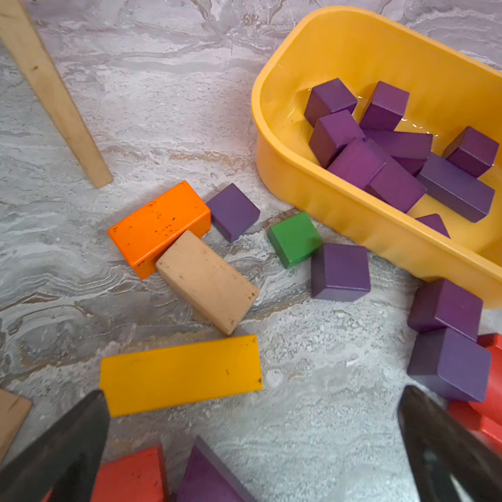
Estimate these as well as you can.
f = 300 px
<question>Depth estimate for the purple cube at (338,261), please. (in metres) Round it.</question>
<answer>I'd say 0.19 m.</answer>
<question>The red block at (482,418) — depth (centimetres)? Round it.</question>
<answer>Maybe 17 cm.</answer>
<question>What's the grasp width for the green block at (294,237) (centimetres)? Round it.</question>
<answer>roughly 3 cm</answer>
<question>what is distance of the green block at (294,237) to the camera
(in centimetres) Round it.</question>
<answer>Estimated at 21 cm.</answer>
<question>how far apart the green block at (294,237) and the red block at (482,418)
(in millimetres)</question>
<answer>The distance is about 146 mm.</answer>
